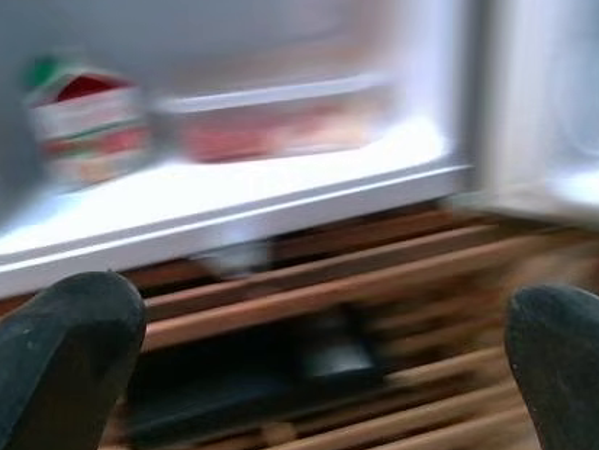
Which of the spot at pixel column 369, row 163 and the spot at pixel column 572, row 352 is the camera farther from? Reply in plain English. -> My answer is the spot at pixel column 369, row 163.
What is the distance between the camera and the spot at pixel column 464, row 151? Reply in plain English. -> It's roughly 46.5 cm from the lens.
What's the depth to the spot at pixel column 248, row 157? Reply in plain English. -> I'd say 48.9 cm.
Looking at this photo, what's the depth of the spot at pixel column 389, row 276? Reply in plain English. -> 41.7 cm or so.
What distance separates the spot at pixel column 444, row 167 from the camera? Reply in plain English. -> Estimated at 47.2 cm.
